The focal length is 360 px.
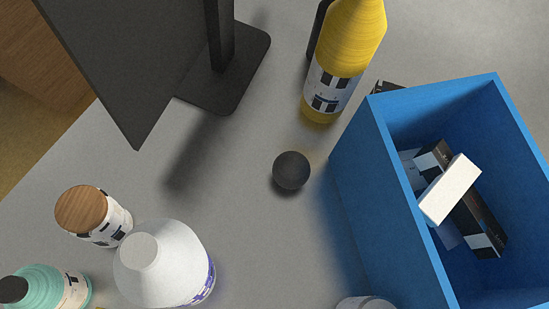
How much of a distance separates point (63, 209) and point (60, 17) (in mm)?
267

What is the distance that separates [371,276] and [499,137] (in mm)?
284

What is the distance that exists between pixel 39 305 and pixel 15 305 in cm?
2.5

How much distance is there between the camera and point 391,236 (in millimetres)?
489

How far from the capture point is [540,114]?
762 mm

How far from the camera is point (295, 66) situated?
0.75 meters

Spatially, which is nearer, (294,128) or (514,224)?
(514,224)

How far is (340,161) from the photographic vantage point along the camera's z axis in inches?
24.37

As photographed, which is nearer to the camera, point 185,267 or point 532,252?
point 185,267

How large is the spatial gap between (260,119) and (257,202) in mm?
163

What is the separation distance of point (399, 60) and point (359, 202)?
37.4 cm

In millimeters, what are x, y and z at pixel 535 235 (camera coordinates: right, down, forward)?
(352, 109, 490)

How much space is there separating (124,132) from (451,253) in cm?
56.6

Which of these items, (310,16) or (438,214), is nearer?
(438,214)

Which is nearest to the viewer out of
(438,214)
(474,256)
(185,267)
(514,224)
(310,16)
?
(185,267)

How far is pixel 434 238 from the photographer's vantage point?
0.56 meters

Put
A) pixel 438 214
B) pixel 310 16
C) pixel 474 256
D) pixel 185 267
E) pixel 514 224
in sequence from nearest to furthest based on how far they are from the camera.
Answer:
pixel 185 267 < pixel 438 214 < pixel 514 224 < pixel 474 256 < pixel 310 16

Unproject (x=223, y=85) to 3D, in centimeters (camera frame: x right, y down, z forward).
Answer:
(-9.8, -13.4, 70.9)

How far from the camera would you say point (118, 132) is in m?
0.66

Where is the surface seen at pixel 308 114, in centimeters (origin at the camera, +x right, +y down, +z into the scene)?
(6.5, -7.6, 70.0)

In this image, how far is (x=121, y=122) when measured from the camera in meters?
0.47

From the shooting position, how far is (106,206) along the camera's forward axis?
1.590 feet

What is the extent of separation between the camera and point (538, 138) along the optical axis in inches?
29.12
